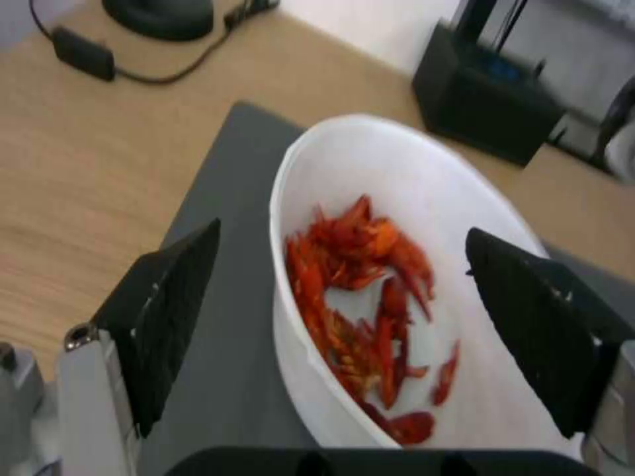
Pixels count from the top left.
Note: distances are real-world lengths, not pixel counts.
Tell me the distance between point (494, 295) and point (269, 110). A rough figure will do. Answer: about 375 mm
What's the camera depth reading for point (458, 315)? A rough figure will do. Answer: about 299 mm
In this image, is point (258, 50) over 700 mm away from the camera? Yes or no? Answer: no
